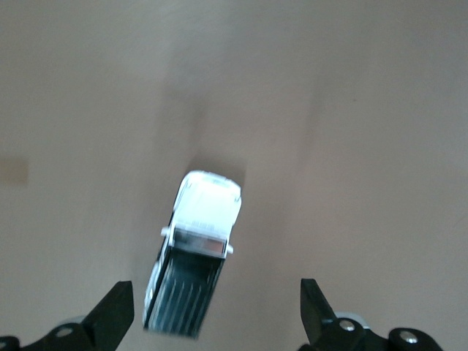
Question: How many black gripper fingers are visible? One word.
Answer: Two

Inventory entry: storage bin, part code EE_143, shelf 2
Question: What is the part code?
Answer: The part code is EE_143.

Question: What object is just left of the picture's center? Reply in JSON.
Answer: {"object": "toy pickup truck"}

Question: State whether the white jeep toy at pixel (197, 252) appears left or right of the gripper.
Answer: left

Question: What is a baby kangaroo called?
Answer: A joey

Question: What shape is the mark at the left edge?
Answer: The mark at the left edge is roughly rectangular.

